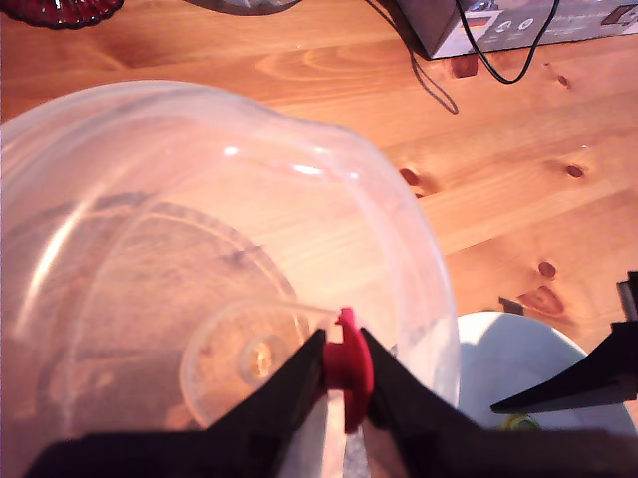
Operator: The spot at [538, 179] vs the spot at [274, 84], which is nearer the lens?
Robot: spot at [274, 84]
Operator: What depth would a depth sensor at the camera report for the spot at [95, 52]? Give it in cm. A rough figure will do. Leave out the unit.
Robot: 30
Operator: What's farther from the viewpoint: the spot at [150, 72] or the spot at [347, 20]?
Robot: spot at [347, 20]
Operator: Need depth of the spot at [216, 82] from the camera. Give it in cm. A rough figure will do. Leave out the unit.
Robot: 32
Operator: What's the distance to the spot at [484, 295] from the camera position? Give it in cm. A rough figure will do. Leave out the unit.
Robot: 33
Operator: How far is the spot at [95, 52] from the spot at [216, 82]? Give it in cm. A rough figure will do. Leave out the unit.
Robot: 8
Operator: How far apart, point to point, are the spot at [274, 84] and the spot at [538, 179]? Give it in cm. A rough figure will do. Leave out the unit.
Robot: 23
